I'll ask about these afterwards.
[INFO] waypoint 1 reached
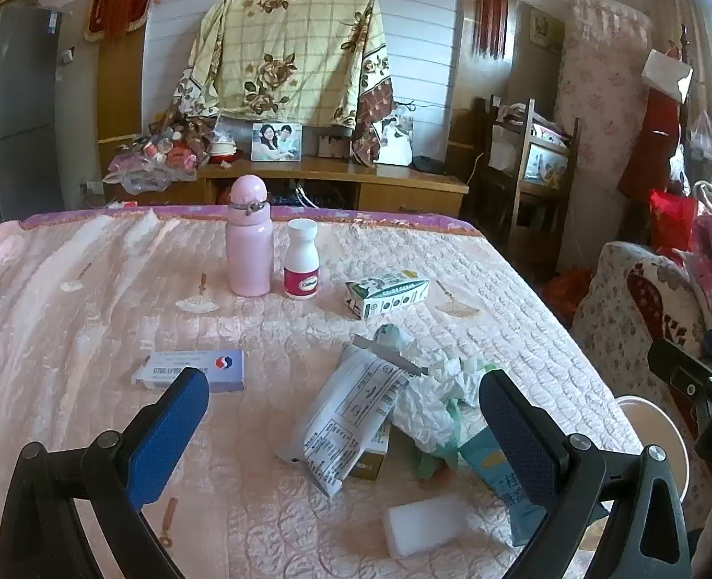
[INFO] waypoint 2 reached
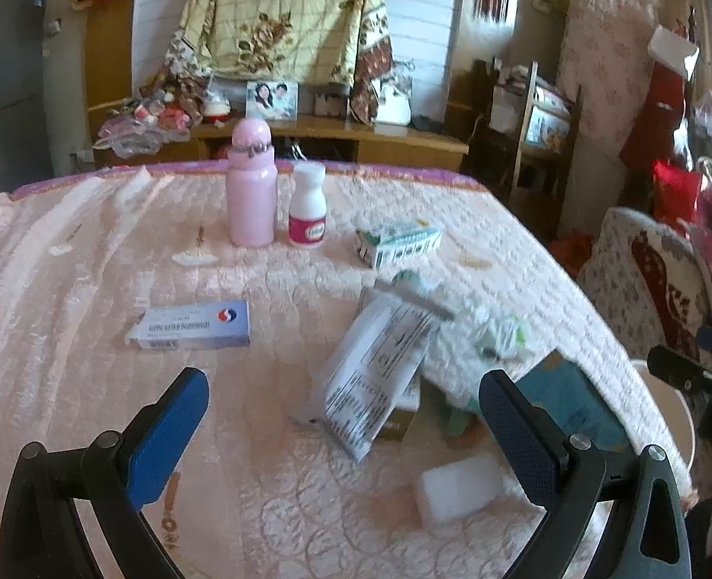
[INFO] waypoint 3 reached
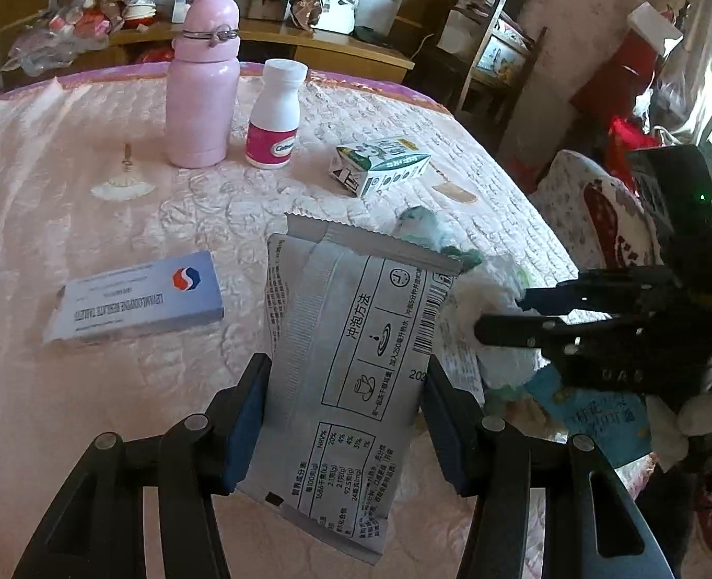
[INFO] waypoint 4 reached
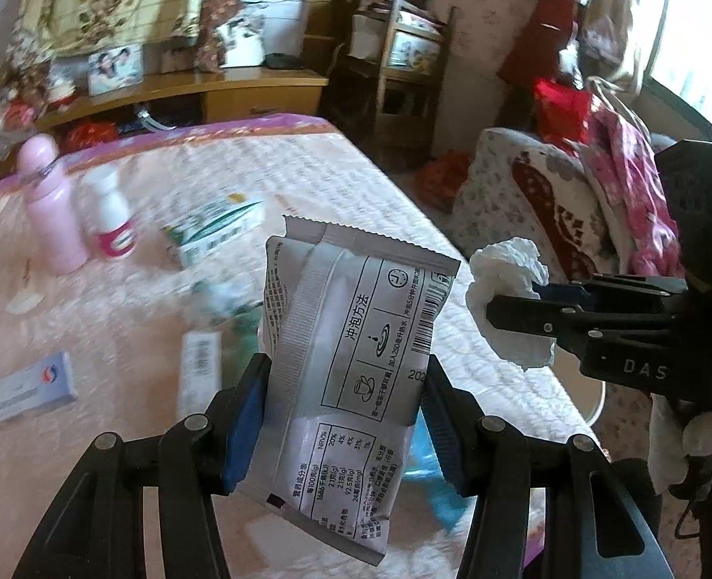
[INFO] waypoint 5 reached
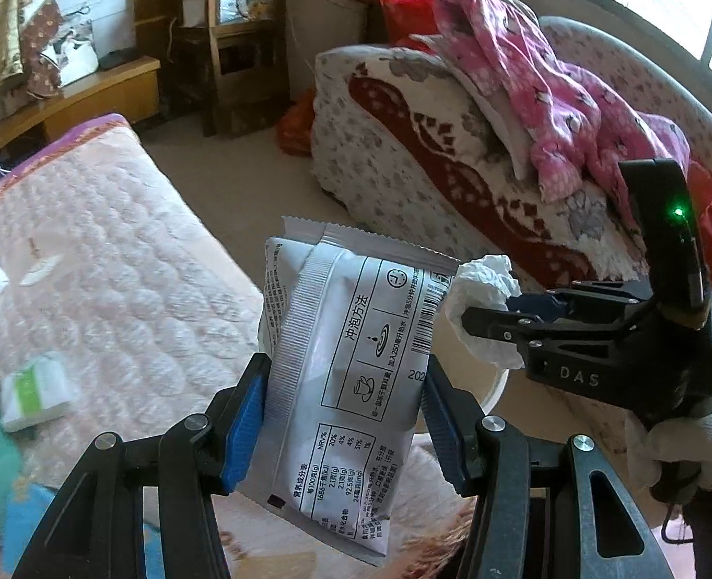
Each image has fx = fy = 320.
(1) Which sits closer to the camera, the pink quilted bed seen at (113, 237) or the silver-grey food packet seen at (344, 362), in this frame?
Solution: Should be the silver-grey food packet.
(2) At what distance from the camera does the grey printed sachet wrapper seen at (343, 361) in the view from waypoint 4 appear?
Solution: About 10.3 cm from the camera.
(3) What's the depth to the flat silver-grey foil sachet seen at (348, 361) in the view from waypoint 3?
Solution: Estimated at 10.2 cm.
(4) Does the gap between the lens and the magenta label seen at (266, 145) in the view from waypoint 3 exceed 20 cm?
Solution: Yes
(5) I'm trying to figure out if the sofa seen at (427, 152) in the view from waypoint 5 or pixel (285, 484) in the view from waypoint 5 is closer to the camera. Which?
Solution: Pixel (285, 484) in the view from waypoint 5 is nearer.
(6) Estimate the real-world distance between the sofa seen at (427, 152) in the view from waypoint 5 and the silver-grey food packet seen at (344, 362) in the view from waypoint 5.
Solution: Looks like 61.6 cm.
